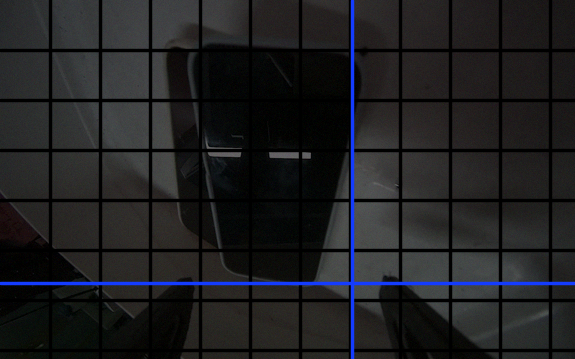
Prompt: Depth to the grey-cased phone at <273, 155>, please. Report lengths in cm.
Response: Roughly 10 centimetres

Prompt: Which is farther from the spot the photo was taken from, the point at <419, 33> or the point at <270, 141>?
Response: The point at <270, 141>

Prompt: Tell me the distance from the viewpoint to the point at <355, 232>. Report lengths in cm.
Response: Roughly 12 centimetres

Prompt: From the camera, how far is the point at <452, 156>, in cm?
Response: Roughly 8 centimetres

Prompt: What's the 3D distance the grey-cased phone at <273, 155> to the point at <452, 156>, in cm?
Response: Roughly 8 centimetres

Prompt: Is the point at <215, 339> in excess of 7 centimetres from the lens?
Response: Yes

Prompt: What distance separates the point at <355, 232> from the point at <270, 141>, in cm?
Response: Roughly 7 centimetres

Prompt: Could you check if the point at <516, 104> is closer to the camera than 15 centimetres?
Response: Yes

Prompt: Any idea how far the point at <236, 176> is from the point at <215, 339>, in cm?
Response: Roughly 13 centimetres

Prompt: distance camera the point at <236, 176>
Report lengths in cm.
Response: Roughly 11 centimetres

